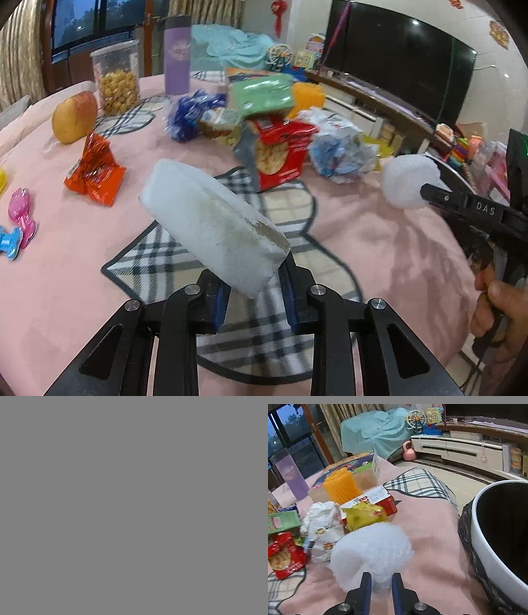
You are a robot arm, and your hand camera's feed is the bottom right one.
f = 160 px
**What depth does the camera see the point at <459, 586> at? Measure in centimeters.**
12.3 centimeters

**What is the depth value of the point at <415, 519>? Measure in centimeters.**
22.0 centimeters

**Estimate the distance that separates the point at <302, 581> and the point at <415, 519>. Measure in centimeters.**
18.6 centimeters

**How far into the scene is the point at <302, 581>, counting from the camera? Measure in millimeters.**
176 millimeters

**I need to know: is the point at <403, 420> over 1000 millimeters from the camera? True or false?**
true

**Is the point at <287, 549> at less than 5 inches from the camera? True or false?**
false

